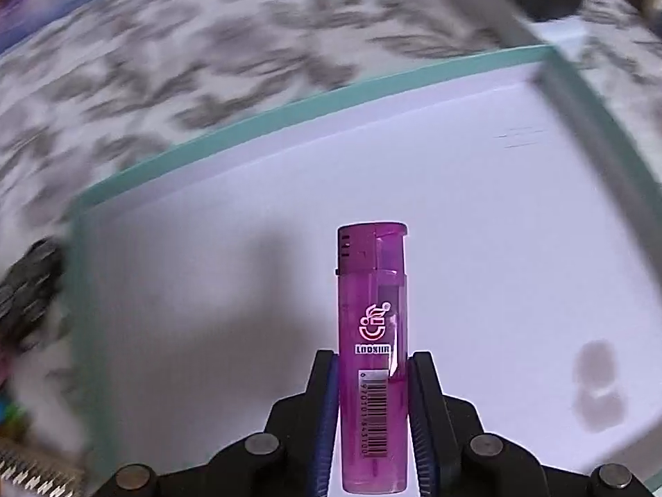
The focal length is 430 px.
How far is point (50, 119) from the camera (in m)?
0.256
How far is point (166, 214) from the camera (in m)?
0.216
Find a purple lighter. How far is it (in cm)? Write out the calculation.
Pixel: (370, 338)
Edges: (339, 359), (407, 358)
Span in the image = sqrt((407 - 339)^2 + (359 - 358)^2) = 68 px
Physical span: about 1.8 cm
Distance = focal length * physical span / span in the image = 430 * 1.8 / 68 = 11.4 cm
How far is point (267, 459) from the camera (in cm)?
7.1
